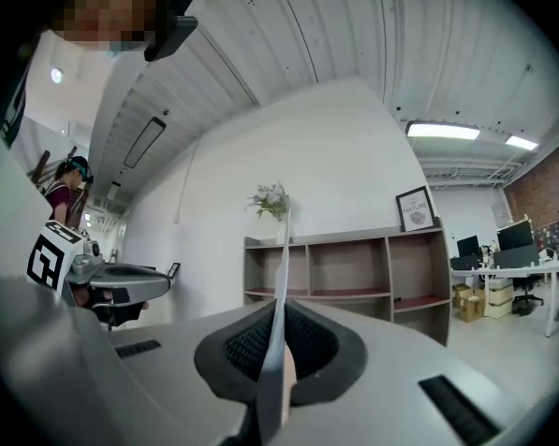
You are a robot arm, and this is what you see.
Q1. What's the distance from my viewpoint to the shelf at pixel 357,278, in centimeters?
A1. 59.9 cm

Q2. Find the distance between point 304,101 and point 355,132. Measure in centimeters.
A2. 69.8 cm

